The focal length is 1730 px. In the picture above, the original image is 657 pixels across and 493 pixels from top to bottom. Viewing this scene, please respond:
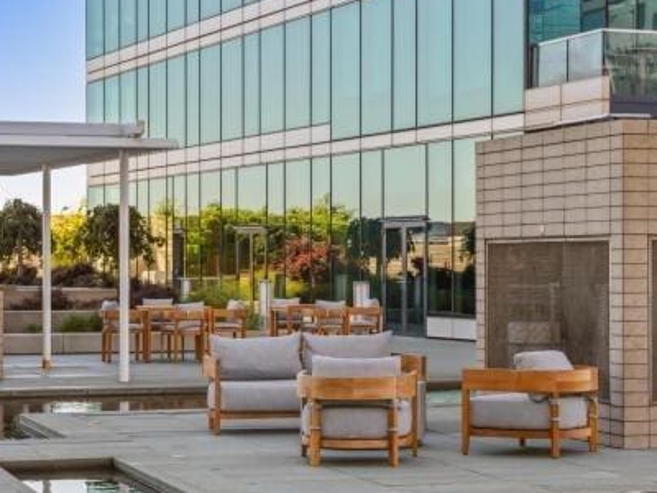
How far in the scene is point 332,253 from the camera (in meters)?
42.5

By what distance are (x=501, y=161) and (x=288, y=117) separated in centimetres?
2786

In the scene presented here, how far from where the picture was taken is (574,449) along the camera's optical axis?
15.4 m

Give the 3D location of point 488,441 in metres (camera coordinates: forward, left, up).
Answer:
(16.17, -1.50, -1.82)

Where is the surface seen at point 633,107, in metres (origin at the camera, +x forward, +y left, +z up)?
(30.09, -5.33, 2.43)

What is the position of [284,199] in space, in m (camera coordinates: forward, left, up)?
(45.41, 1.14, 1.23)

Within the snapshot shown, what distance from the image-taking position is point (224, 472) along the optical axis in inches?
537

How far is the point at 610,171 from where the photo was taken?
1555cm

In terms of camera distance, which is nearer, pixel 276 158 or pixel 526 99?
pixel 526 99

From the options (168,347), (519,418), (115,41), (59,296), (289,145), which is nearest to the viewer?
(519,418)

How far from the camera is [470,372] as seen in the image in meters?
14.8

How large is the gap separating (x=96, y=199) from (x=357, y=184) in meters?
21.5

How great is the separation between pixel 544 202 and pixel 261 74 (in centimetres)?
3074

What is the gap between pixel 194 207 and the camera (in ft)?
170

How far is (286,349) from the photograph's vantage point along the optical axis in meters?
17.1

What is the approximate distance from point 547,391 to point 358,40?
1074 inches

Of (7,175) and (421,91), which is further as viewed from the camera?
(421,91)

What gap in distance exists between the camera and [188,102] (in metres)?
52.5

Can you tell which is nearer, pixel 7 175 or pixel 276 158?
pixel 7 175

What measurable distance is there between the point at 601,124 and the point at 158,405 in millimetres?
7988

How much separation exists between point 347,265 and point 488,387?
88.3 feet

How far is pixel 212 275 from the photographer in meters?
50.1

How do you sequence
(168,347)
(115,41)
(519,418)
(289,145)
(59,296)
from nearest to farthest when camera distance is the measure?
(519,418), (168,347), (59,296), (289,145), (115,41)
